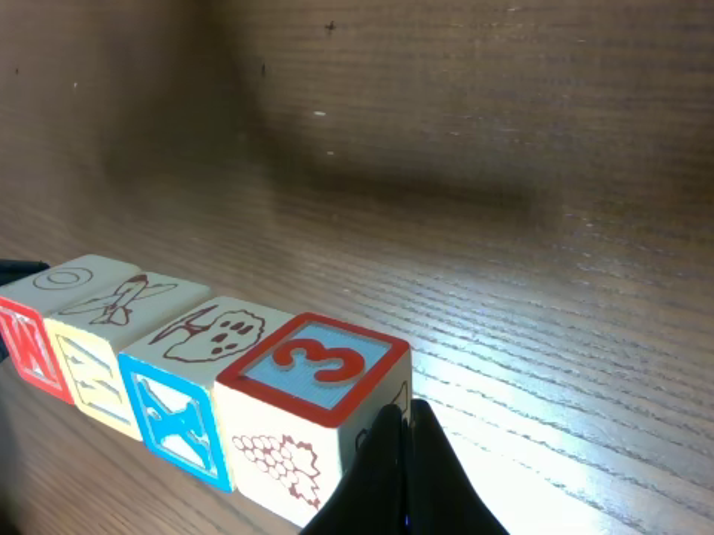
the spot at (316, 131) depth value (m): 0.207
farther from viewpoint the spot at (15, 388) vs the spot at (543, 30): spot at (15, 388)
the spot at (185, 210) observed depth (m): 0.250
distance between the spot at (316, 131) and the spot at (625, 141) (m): 0.120
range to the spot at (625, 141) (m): 0.148
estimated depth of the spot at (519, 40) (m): 0.162
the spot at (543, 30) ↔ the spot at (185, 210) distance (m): 0.183
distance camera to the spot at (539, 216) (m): 0.164
